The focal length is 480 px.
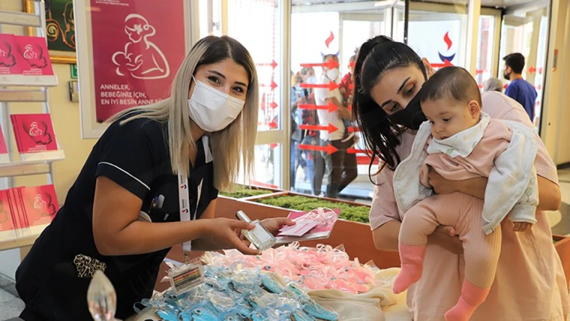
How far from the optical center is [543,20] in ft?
26.6

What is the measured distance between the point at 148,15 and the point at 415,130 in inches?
87.4

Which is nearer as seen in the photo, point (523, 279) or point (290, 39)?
point (523, 279)

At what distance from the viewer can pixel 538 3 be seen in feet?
27.2

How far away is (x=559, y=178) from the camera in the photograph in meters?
8.55

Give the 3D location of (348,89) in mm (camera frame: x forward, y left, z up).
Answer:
(5645, -759, 841)

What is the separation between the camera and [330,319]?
1.56 metres

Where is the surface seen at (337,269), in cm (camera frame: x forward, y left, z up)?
(230, -25, -53)

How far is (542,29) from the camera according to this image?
816 cm

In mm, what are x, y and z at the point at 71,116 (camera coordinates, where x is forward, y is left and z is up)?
(4648, 2085, 426)

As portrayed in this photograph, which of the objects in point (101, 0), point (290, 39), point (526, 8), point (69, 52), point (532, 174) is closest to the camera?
point (532, 174)

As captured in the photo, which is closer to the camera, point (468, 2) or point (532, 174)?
point (532, 174)

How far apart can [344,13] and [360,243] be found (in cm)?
384

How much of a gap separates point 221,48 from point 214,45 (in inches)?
0.9

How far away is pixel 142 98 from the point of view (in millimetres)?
3176

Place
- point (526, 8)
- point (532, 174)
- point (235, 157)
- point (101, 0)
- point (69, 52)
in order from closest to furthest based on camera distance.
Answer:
point (532, 174)
point (235, 157)
point (101, 0)
point (69, 52)
point (526, 8)

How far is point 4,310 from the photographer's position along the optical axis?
321cm

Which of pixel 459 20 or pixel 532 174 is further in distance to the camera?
pixel 459 20

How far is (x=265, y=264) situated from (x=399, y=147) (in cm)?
98

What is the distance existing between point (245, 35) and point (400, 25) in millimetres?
1787

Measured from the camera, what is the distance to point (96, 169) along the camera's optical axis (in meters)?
1.40

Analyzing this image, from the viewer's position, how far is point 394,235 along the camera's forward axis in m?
1.55

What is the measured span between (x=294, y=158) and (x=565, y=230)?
303 cm
